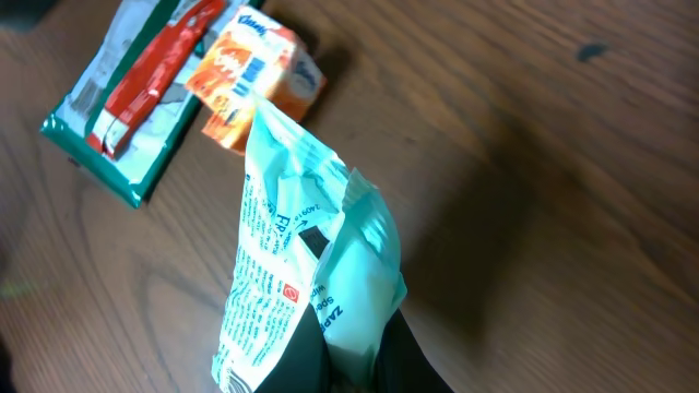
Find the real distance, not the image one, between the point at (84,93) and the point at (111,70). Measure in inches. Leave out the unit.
1.5

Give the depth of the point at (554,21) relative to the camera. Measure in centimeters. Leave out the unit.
20.6

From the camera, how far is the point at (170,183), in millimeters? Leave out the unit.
277

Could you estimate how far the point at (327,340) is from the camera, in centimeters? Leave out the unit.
7.1

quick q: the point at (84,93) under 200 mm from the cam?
No.

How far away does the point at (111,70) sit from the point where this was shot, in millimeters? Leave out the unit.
293

